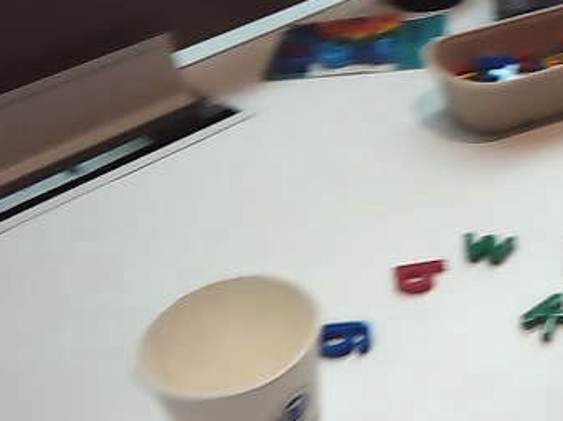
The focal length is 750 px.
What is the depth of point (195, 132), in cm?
64.0
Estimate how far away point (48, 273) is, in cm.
49.9
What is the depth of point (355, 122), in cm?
62.5
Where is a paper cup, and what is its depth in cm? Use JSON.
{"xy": [227, 359], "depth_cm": 34.0}
